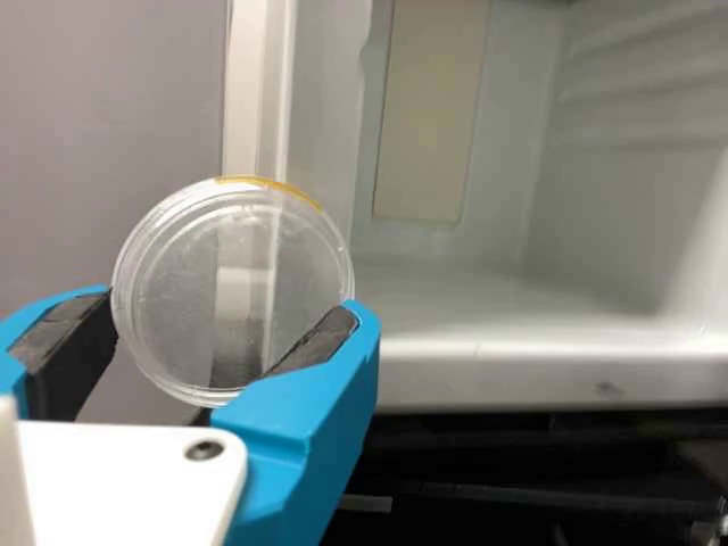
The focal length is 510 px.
The distance from the camera to point (x=552, y=179) minus the distance to point (x=703, y=357) comes out to 19 cm.
The actual distance between point (x=703, y=357) and point (x=501, y=127) is close to 28 cm.
As for point (x=501, y=127) and point (x=681, y=113), the farther away is point (x=501, y=127).
Measured from the camera, point (x=544, y=108) is 49 cm away.
In the real scene, point (x=494, y=56) and point (x=681, y=113) are separated by 18 cm, point to point.
